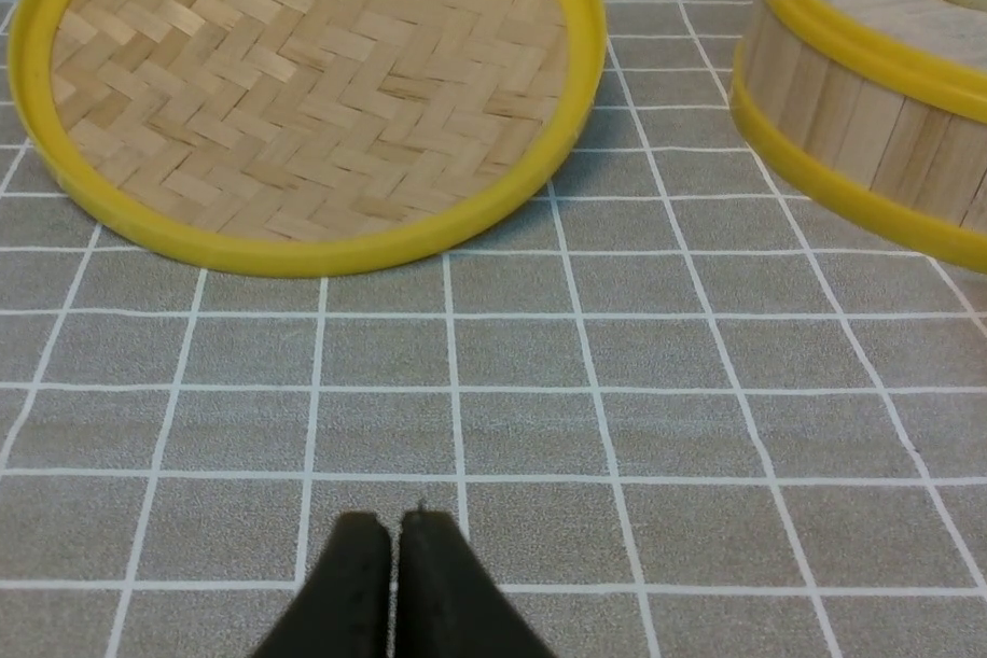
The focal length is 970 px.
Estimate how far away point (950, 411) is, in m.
0.323
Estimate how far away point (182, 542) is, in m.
0.278
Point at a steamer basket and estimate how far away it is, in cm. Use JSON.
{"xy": [869, 136], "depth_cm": 38.3}
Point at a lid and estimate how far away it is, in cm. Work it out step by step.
Location: (306, 101)
Edges: (17, 109), (589, 109)
Span in the image = 589 - 17 = 572 px
Actual span ≈ 23.4 cm
Distance = focal length · actual span / span in the image = 970 · 23.4 / 572 = 39.7 cm
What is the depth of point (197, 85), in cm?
43.2
